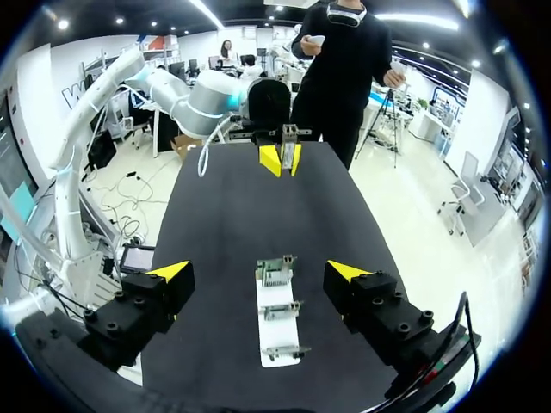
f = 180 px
Prompt: Could you work out the distance between the surface at [231, 214] and the holder at [277, 348] in centimetres?
Response: 38.6

Prompt: Which is closer to where the photo was taken from, the surface at [172, 216] or the holder at [277, 348]?
Response: holder at [277, 348]

Prompt: How much farther from the viewer is the surface at [246, 172] than the surface at [231, 214] in centimetres?
Response: 13.2

Prompt: How far does the camera sit from the surface at [166, 292] in centimetres?
Response: 7.4

